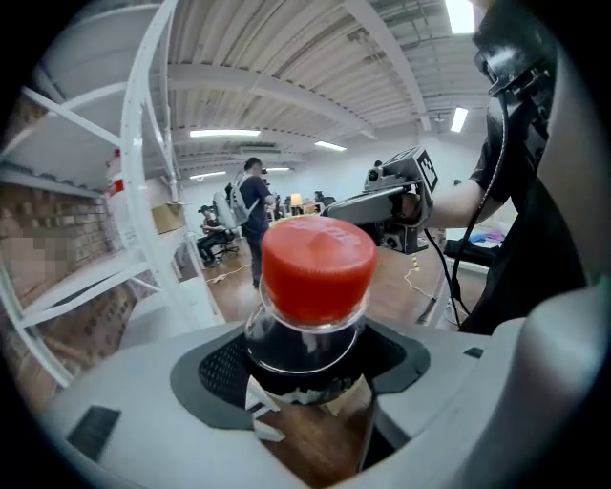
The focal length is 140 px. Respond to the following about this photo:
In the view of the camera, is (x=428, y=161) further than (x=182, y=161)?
No

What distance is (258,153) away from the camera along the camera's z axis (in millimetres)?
3818

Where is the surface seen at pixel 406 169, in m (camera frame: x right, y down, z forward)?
(0.134, -0.097, 0.157)

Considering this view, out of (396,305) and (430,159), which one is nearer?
(430,159)

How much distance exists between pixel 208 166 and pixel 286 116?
3.187 m

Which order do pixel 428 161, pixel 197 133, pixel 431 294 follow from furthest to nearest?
pixel 197 133, pixel 431 294, pixel 428 161

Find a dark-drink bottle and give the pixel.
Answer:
(307, 315)

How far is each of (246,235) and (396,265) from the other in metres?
2.045

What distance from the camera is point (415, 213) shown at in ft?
0.534

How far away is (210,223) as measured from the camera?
9.004 ft

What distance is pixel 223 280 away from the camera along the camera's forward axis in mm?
2106

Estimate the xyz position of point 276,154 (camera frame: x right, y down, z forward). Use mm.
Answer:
(-923, -2821, 4146)

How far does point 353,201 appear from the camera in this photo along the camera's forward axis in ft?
0.485

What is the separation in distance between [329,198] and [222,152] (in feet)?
11.166

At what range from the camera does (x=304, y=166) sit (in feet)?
16.658

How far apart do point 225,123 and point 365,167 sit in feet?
13.037

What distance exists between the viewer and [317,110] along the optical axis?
2.046 m

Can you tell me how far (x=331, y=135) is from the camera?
12.324 ft
